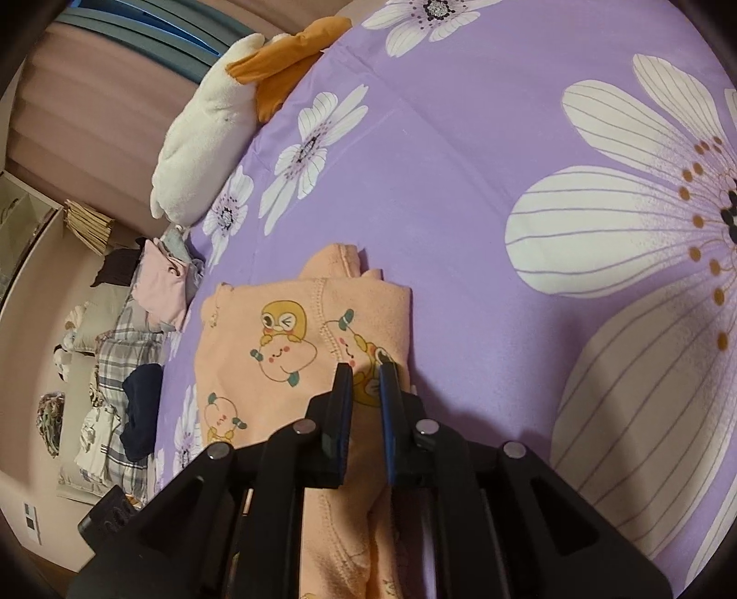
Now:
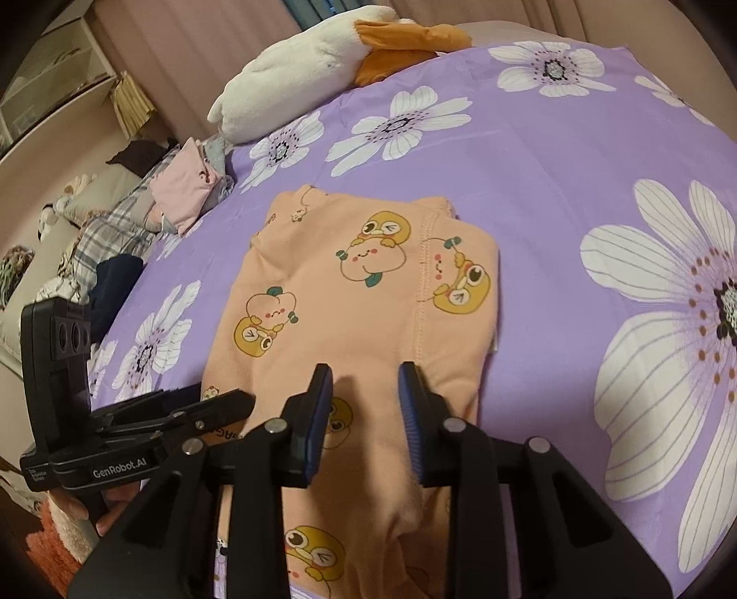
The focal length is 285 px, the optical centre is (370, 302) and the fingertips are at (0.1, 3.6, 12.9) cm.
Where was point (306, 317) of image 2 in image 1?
[252, 422]
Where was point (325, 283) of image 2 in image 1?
[253, 385]
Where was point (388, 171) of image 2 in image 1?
[302, 214]
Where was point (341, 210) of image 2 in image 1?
[240, 308]
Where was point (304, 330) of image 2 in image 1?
[256, 433]
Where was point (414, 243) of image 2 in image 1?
[314, 332]
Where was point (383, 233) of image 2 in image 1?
[284, 329]
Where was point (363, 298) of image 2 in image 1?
[294, 396]
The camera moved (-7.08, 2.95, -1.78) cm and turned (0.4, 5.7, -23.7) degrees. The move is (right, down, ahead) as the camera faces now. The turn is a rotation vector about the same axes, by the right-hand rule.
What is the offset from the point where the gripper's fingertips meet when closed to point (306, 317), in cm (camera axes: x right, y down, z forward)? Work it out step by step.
In image 1: (252, 422)
Lens distortion: too large to triangulate
Estimated depth ≈ 15.8 cm
Right of the camera = (x − centre x) × depth ÷ focal length = (306 − 370) × 15.8 ÷ 285 = -3.5 cm
Down from the camera = (y − centre y) × depth ÷ focal length = (317 − 302) × 15.8 ÷ 285 = 0.8 cm
Offset = (right, down, depth) − fingertips = (-3.5, 0.8, 15.8) − (0.1, 3.6, 12.9) = (-3.6, -2.8, 2.9) cm
Between the fingers? no
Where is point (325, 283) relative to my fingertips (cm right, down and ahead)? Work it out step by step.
In image 1: (253, 385)
Lens distortion: too large to triangulate
Estimated depth ≈ 16.3 cm
Right of the camera = (x − centre x) × depth ÷ focal length = (325 − 370) × 16.3 ÷ 285 = -2.6 cm
Down from the camera = (y − centre y) × depth ÷ focal length = (283 − 302) × 16.3 ÷ 285 = -1.1 cm
Offset = (right, down, depth) − fingertips = (-2.6, -1.1, 16.3) − (0.1, 3.6, 12.9) = (-2.7, -4.7, 3.4) cm
Between the fingers? no
